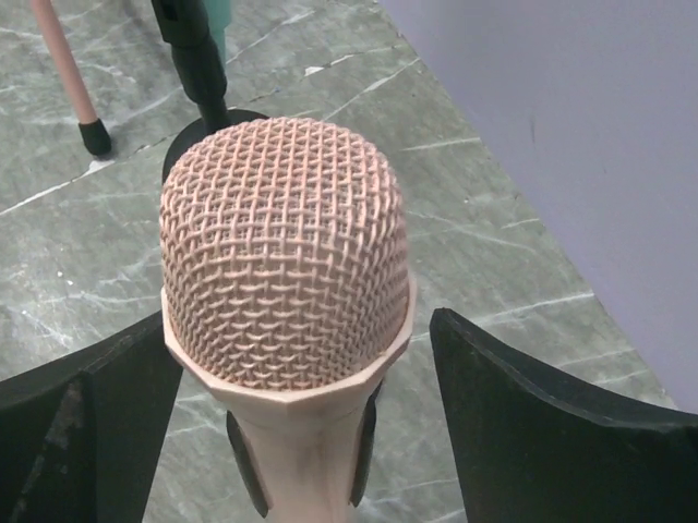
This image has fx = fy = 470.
viewer distance to the spot at (x=544, y=113) (cm) = 33
the spot at (x=36, y=232) camera depth (cm) = 35
camera depth of the spot at (x=217, y=228) (cm) = 7
